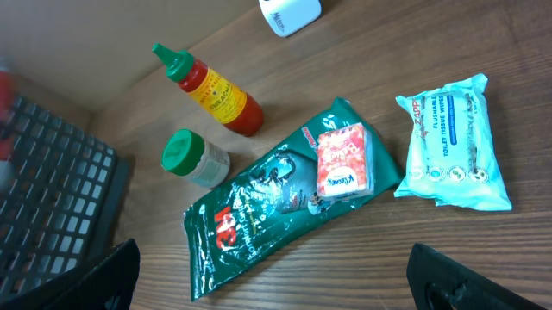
Query: Stitching this image onto the right end of a panorama, would the green lid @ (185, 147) sit nearer the stitch line than the far edge?
Result: Yes
Query: Is the gripper's horizontal pixel coordinate smaller or larger than the green lid's, when x is measured from the left edge of the camera image?
Result: Larger
Query: If you convert top-origin pixel y to y-up coordinates using y' = height - y, which has the larger y', the green pouch or the green lid?
Result: The green lid
Query: From the camera's view, which side of the gripper is the sriracha bottle @ (228, 103) not on, left or right?
Result: Right
